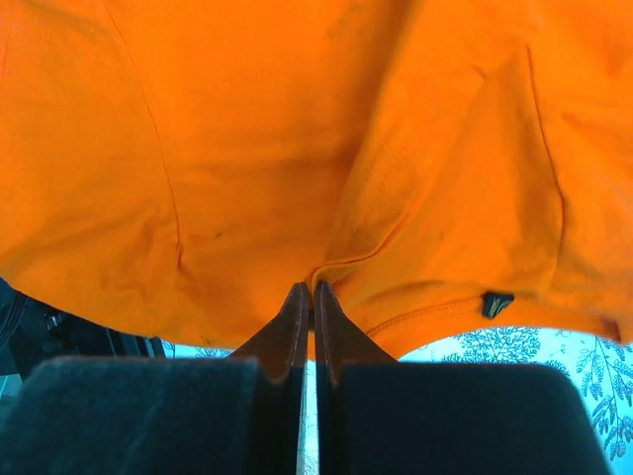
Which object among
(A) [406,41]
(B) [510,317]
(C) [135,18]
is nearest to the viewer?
(A) [406,41]

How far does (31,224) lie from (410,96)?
0.222 metres

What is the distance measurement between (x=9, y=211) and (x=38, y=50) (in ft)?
0.299

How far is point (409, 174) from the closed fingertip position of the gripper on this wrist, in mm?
77

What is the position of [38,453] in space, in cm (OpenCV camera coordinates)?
(-2.1, 1.6, 2.9)

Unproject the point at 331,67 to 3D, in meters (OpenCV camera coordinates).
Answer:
(0.008, -0.091, 0.202)

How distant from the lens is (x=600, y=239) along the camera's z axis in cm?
20.2

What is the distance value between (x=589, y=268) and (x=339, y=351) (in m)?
0.189

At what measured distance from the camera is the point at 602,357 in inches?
9.40

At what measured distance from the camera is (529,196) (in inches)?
8.29

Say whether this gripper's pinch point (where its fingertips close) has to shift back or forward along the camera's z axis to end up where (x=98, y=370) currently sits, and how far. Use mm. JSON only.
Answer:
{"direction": "back", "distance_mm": 116}

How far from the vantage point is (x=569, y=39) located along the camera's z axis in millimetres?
189

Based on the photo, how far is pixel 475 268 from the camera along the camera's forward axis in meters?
0.214

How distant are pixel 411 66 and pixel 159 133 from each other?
135 millimetres

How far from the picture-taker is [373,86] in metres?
0.205

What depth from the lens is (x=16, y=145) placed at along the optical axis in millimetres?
218

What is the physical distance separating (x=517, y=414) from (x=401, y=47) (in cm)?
18.0

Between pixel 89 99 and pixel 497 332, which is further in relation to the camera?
pixel 497 332

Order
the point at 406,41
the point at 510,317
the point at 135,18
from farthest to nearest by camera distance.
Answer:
the point at 510,317 → the point at 135,18 → the point at 406,41

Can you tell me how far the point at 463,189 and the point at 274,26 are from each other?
13.1 centimetres

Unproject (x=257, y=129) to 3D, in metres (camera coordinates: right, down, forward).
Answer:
(-0.032, -0.060, 0.208)

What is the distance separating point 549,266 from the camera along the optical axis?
212mm

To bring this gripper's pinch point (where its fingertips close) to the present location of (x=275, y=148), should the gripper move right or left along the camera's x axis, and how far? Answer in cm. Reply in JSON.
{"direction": "left", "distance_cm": 2.1}

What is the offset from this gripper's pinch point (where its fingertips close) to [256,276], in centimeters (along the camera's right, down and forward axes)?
(-3.4, 0.1, 7.9)

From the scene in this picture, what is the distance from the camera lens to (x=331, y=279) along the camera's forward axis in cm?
15.4

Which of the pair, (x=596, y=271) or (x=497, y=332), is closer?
(x=596, y=271)

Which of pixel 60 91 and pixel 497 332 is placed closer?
pixel 60 91
